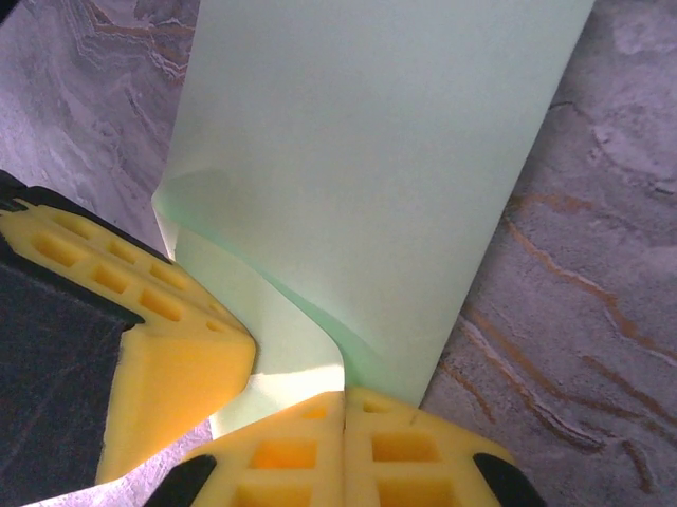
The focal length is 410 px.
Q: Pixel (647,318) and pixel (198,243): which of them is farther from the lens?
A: Comparing pixel (647,318) with pixel (198,243), the object at greater depth is pixel (198,243).
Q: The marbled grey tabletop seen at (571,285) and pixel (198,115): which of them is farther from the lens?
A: Comparing the marbled grey tabletop seen at (571,285) with pixel (198,115), the object at greater depth is pixel (198,115).
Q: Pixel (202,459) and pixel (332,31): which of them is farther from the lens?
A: Comparing pixel (202,459) with pixel (332,31), the object at greater depth is pixel (332,31).
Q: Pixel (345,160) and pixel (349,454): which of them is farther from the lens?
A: Comparing pixel (345,160) with pixel (349,454), the object at greater depth is pixel (345,160).
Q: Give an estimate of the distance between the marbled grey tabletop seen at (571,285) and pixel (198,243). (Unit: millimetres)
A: Measured in 3D, the distance from the marbled grey tabletop seen at (571,285) to pixel (198,243) is 95 mm.
